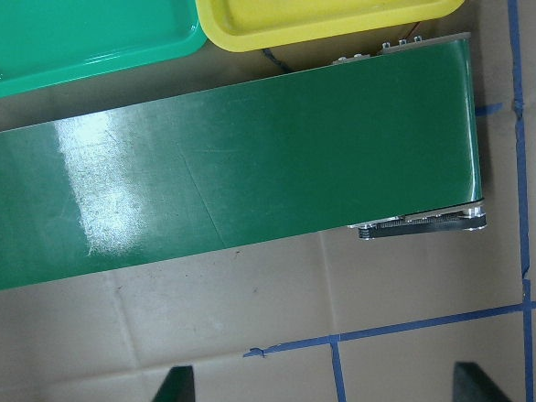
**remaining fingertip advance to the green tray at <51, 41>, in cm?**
29.4 centimetres

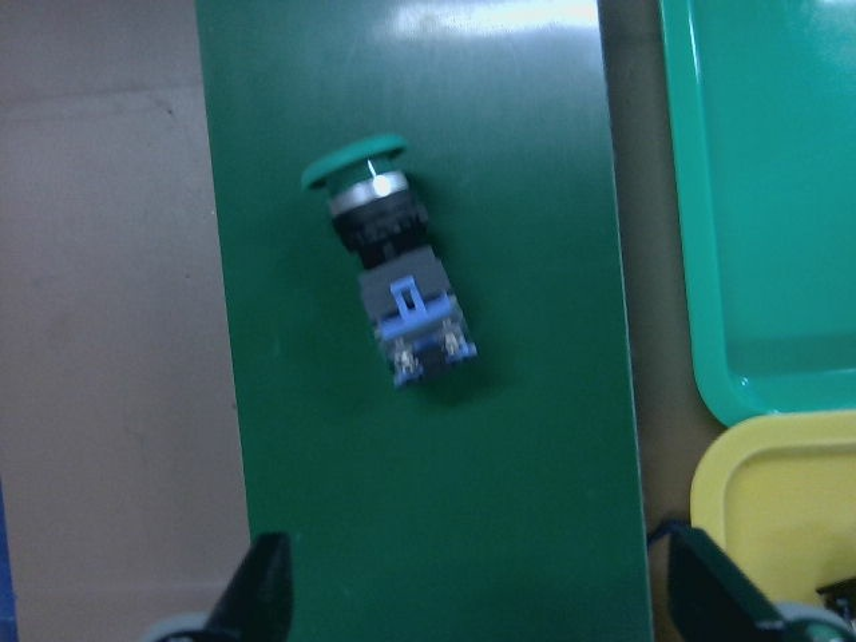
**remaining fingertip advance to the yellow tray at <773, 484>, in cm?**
13.4 centimetres

